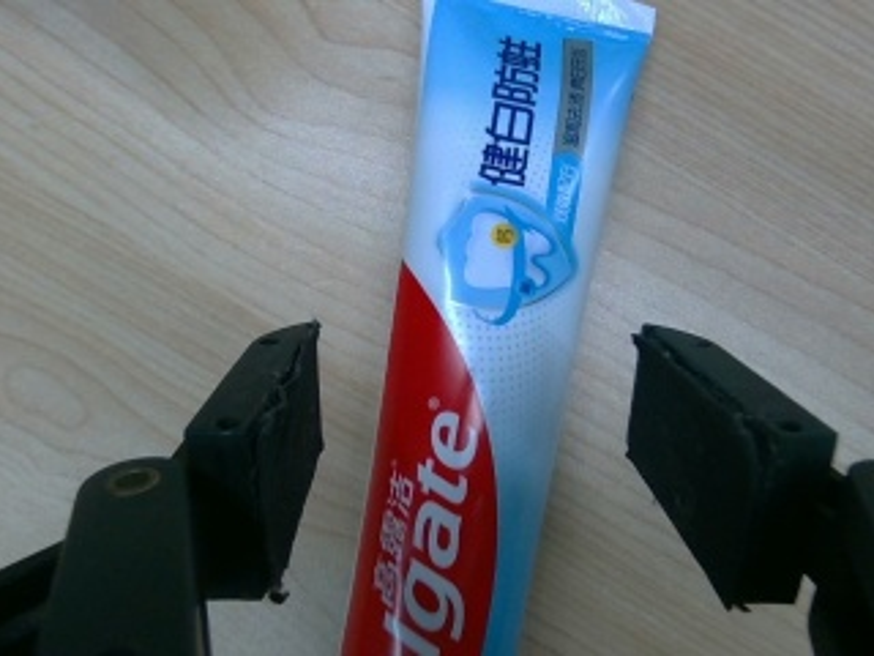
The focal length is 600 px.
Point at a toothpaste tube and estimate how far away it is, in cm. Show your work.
Position in the image: (528, 66)
Endpoints: (393, 315), (575, 339)
Size in pixels = sqrt((575 - 393)^2 + (339 - 315)^2) = 184 px
Physical size ≈ 4.1 cm
Distance = focal length * physical size / size in pixels = 600 * 4.1 / 184 = 13.4 cm
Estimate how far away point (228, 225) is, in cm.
15.6
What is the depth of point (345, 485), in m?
0.152
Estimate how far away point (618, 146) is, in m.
0.144
